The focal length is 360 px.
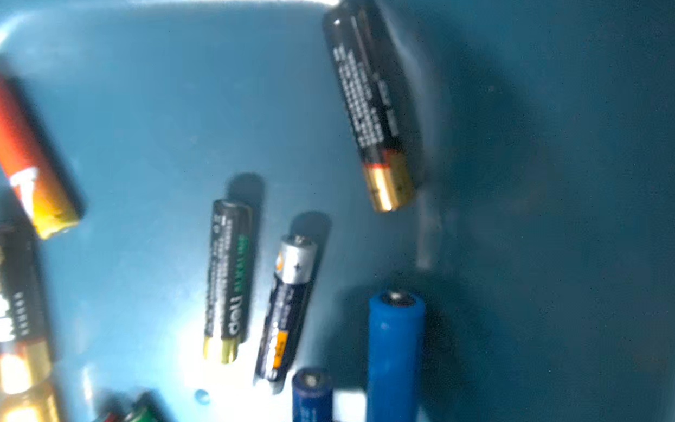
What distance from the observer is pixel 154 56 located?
90mm

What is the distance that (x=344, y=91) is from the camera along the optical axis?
0.090 m

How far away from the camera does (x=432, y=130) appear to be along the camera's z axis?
0.094 meters

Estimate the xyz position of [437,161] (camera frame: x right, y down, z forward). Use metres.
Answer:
(0.024, -0.011, 0.094)

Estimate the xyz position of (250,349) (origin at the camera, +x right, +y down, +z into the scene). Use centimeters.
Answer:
(-2.6, 3.9, 10.5)

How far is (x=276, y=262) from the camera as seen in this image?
10.0cm

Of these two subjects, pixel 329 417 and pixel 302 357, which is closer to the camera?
pixel 329 417

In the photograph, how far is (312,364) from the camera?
0.341ft

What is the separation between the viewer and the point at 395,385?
0.091 meters

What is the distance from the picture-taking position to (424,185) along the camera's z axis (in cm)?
9.6

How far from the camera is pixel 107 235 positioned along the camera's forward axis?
0.324 ft

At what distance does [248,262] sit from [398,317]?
1.66 inches

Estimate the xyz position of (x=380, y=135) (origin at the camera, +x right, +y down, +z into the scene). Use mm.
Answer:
(9, -16, 89)

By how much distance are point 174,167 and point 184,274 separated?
2.9 centimetres

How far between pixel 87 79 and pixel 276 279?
70 mm

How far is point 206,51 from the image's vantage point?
0.090m

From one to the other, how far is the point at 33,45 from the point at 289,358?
0.338 feet

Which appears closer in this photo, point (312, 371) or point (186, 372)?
point (312, 371)

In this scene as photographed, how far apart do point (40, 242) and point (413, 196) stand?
0.108 m

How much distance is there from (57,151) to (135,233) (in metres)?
0.030
